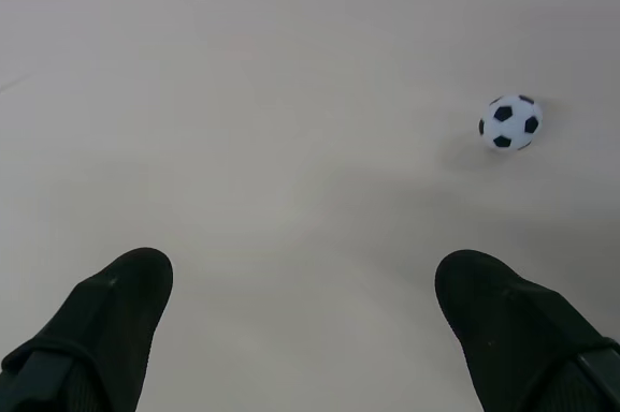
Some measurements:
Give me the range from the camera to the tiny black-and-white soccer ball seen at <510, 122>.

16.5 centimeters, roughly.

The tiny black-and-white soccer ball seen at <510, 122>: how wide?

My estimate is 2.0 centimeters.

